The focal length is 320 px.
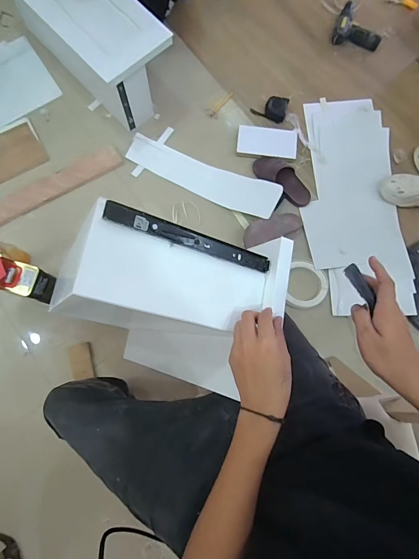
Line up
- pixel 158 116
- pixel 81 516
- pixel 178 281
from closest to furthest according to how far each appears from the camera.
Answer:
1. pixel 178 281
2. pixel 158 116
3. pixel 81 516

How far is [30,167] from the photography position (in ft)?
3.924

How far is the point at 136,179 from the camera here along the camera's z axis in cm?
119.9

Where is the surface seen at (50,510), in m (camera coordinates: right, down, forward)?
(-0.757, 1.095, 1.457)

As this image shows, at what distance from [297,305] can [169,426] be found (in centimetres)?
73.6

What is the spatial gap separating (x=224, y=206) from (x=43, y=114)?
0.794 meters

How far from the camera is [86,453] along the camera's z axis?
52.9 centimetres

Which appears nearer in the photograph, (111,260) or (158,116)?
(111,260)

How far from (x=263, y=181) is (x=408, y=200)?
52.7cm

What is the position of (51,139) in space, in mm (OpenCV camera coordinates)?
(-606, -534, 1222)

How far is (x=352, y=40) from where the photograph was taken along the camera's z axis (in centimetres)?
136.5

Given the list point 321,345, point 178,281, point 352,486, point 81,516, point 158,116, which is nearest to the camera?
point 352,486

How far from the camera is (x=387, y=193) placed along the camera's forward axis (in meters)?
1.200

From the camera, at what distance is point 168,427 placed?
1.703 ft

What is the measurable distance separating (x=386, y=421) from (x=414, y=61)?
148.4 centimetres

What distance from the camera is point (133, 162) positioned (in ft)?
3.971

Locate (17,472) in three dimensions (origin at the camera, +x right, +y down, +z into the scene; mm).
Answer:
(-889, 895, 1419)

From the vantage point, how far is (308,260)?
115.2cm

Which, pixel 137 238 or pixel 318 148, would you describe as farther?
pixel 318 148

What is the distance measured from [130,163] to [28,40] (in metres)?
0.690

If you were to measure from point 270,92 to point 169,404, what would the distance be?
130.7 centimetres

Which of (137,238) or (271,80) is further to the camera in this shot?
(271,80)

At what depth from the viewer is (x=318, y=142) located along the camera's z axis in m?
1.268
